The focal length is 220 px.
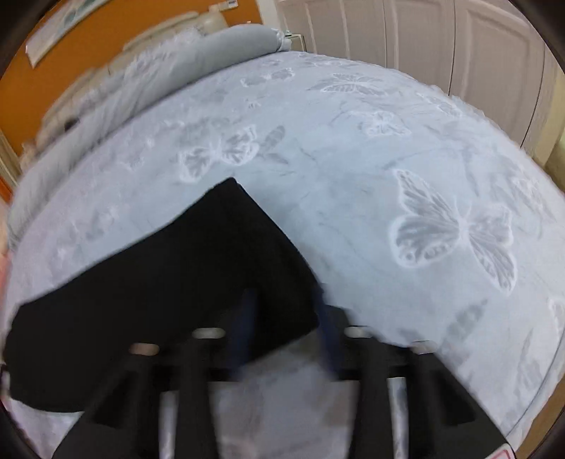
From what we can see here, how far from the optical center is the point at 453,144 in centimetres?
18.0

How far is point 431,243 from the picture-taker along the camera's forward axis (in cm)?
13.3

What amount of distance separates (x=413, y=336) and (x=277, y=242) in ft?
0.341

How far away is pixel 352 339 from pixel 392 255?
0.083m

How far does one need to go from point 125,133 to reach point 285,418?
73.7cm

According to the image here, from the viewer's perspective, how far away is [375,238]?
0.146 m

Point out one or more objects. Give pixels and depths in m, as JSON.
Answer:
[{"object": "pants", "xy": [177, 275], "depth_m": 0.148}]

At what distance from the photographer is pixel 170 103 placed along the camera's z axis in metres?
0.505

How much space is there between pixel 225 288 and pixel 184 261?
0.044 meters

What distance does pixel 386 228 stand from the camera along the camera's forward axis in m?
0.148

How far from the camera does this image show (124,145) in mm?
406

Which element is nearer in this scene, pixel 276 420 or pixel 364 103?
pixel 276 420

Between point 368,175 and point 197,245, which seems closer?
point 197,245

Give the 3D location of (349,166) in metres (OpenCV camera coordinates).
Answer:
(0.060, -0.065, 0.187)

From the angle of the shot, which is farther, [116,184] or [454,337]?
[116,184]

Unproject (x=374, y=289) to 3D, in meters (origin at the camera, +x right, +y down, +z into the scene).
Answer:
(0.057, 0.032, 0.128)

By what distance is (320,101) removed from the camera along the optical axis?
0.271m

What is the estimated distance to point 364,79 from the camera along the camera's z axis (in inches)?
12.11
